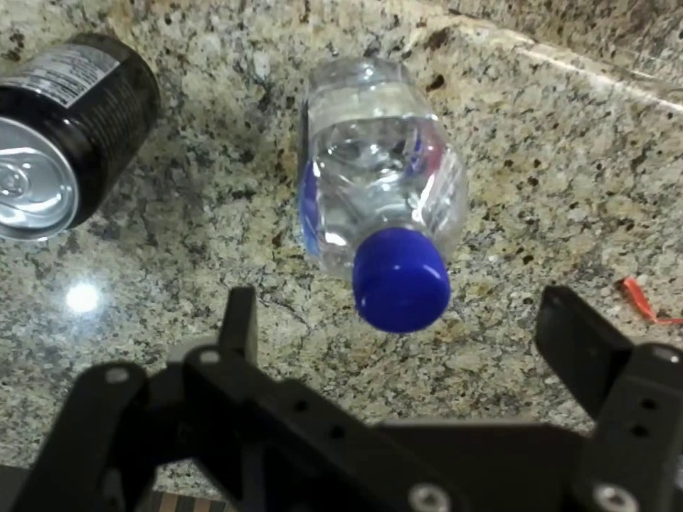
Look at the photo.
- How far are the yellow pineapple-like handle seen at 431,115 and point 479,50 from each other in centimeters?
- not in this picture
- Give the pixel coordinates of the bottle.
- 385,193
